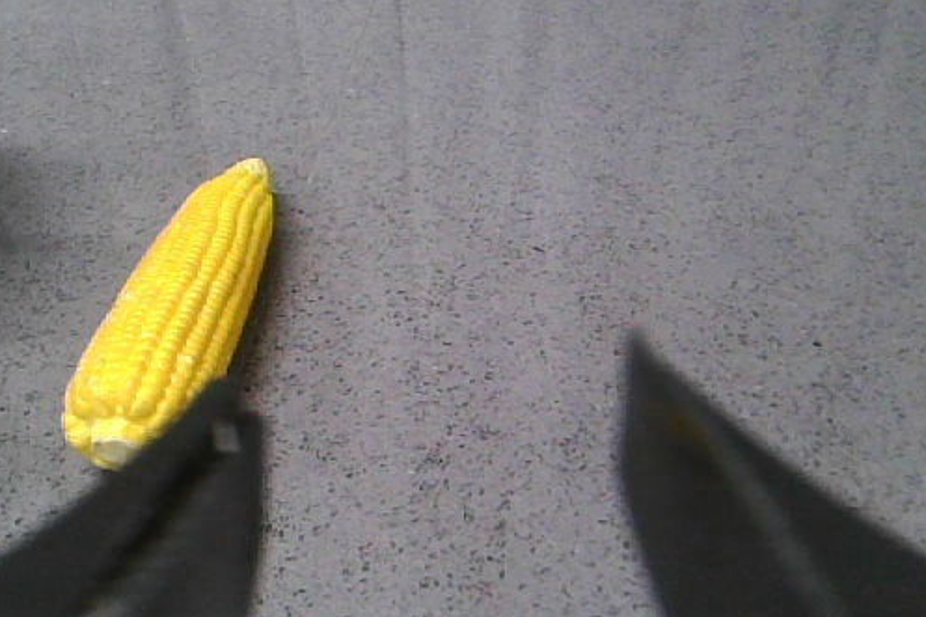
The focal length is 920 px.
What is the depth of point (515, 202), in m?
0.475
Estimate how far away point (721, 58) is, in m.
0.609
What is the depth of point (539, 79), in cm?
58.8
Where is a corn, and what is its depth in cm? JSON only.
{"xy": [166, 338], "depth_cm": 32.9}
